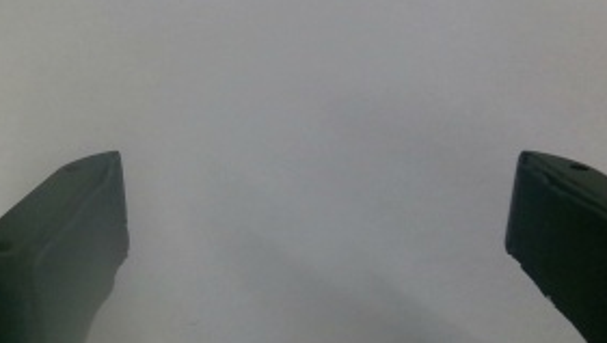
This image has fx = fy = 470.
1. i need the depth for the spot at x=20, y=328
Answer in mm.
Roughly 64 mm.
2. please estimate depth for the spot at x=299, y=259
Answer in mm.
149 mm.
3. Give me the depth of the spot at x=357, y=216. Answer in mm.
157 mm, roughly.
4. closest to cam between the spot at x=426, y=195 and the spot at x=433, y=52?
The spot at x=426, y=195, I think.
5. Which is nearest the camera out of the spot at x=33, y=210 and the spot at x=459, y=305?
The spot at x=33, y=210 is in front.
6. how far is it the spot at x=33, y=210 to the spot at x=20, y=328
Answer in mm.
approx 18 mm
